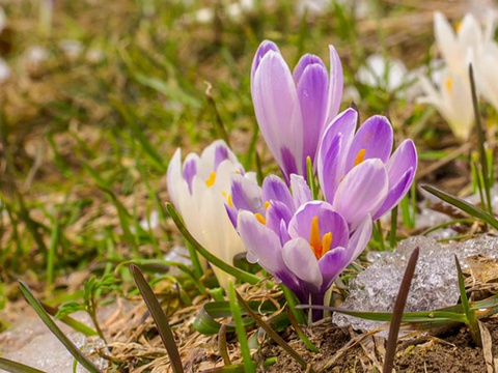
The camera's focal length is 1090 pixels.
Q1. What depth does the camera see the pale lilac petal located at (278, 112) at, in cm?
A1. The distance between the lens and the pale lilac petal located at (278, 112) is 34.6 cm.

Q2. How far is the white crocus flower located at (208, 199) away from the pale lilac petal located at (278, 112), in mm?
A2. The direct distance between the white crocus flower located at (208, 199) and the pale lilac petal located at (278, 112) works out to 45 mm.

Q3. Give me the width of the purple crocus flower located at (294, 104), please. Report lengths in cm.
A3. The purple crocus flower located at (294, 104) is roughly 2.8 cm across.

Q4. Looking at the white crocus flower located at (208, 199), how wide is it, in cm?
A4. To fit around the white crocus flower located at (208, 199), the fingers should spread 2.9 cm.

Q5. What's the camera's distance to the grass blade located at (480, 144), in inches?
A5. In camera coordinates, the grass blade located at (480, 144) has a depth of 16.1 in.

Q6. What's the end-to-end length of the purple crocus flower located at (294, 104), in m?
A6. Judging from the image, the purple crocus flower located at (294, 104) is about 0.045 m long.

